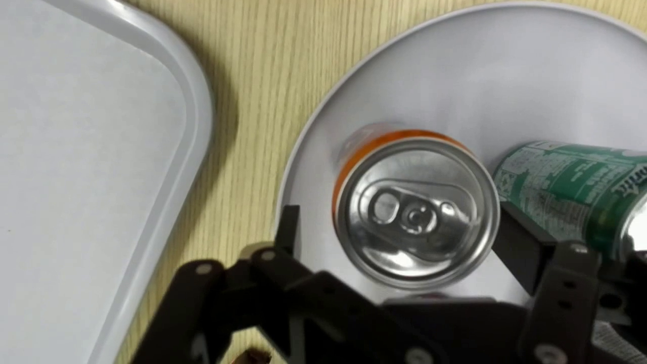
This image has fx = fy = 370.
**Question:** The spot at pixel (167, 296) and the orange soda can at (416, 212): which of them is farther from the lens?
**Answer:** The orange soda can at (416, 212)

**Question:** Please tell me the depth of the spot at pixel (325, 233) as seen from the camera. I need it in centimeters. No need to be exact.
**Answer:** 23 cm

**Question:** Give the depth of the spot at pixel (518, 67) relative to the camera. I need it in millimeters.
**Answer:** 209 mm

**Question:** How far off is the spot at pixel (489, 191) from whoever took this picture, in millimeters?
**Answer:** 137 mm

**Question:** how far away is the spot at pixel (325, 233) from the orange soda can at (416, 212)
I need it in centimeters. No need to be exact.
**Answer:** 10 cm

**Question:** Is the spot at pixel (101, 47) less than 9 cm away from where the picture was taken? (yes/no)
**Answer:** No

